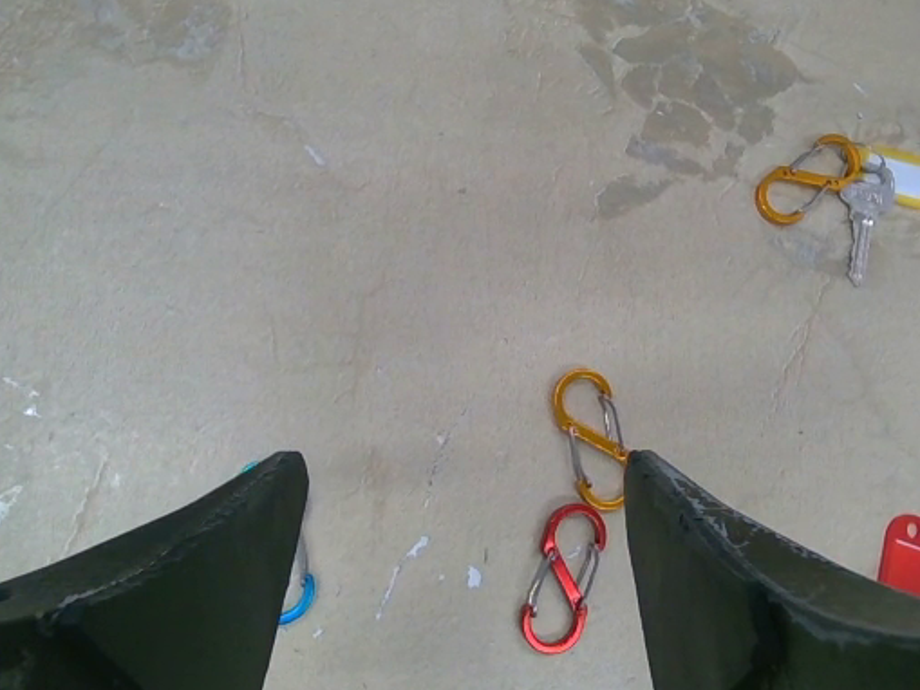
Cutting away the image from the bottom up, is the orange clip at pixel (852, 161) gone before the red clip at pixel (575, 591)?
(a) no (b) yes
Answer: (a) no
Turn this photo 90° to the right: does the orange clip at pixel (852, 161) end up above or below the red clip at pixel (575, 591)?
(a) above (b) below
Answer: (b) below
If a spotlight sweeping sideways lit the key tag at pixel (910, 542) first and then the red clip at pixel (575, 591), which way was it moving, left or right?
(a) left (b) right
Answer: (a) left
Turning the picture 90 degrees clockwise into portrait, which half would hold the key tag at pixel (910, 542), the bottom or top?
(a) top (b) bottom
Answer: (b) bottom
